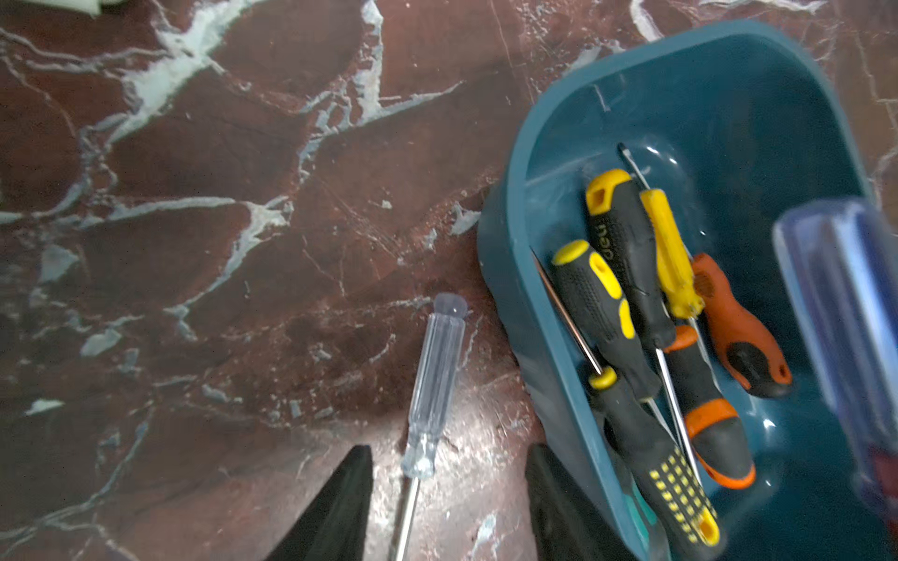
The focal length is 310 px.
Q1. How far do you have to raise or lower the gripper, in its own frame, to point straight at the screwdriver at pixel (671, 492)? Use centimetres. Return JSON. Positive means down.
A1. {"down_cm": 6.3}

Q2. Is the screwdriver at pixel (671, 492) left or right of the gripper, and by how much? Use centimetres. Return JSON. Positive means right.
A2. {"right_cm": 10.6}

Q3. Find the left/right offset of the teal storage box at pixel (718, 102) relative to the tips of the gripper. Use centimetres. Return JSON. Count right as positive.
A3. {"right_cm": 12.9}

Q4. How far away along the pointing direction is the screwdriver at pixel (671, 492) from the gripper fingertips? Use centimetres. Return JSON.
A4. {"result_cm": 2.7}

